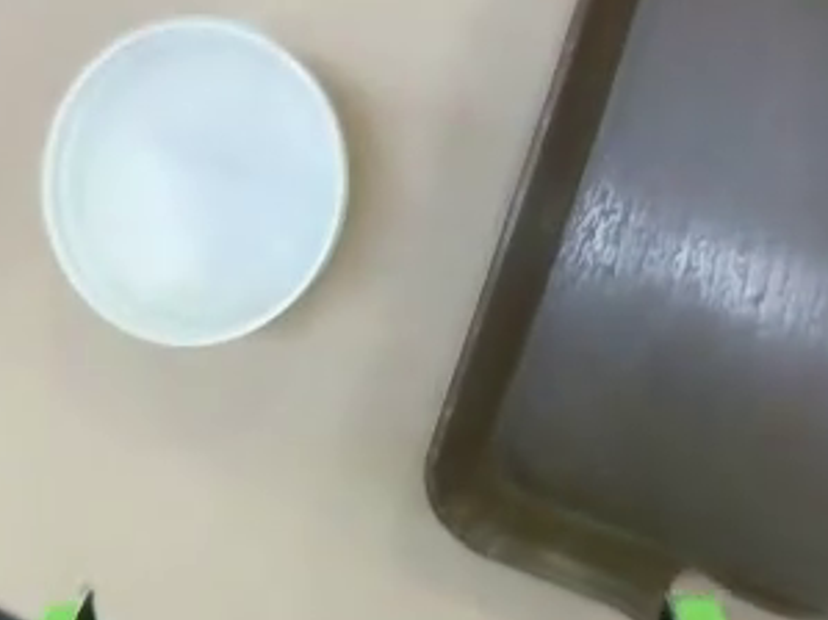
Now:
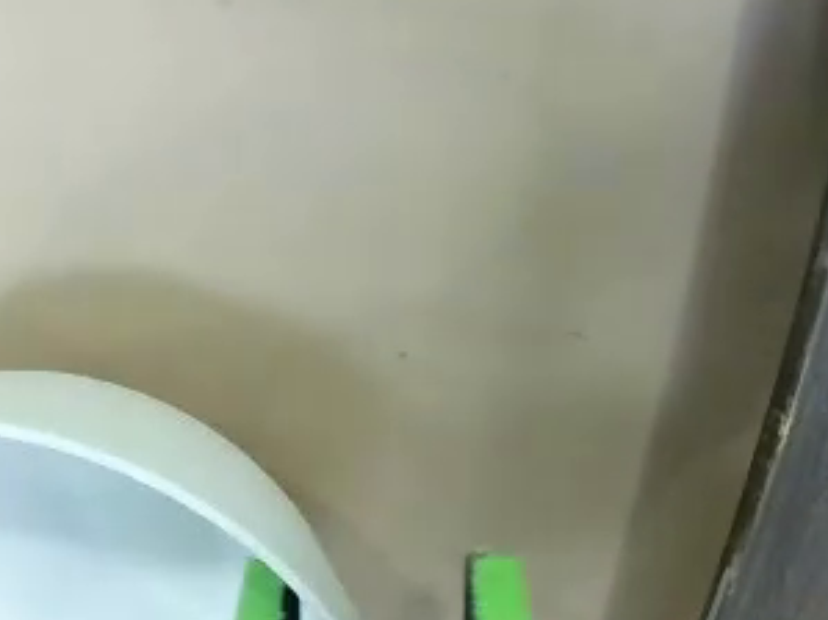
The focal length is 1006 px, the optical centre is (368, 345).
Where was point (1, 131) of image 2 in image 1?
out of view
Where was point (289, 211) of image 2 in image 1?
[368, 34]
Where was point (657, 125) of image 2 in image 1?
[528, 24]
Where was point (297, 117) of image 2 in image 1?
out of view
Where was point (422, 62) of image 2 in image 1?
out of view
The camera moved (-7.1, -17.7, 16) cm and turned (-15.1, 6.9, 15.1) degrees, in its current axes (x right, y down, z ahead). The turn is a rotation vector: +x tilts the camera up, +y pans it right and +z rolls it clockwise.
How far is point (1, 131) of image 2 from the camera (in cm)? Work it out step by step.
In image 1: out of view, so can't triangulate
Depth by eye ≈ 15.6 cm
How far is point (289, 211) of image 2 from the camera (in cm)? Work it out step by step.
In image 1: (368, 34)
Lens distortion: too large to triangulate
Depth by eye ≈ 16.0 cm
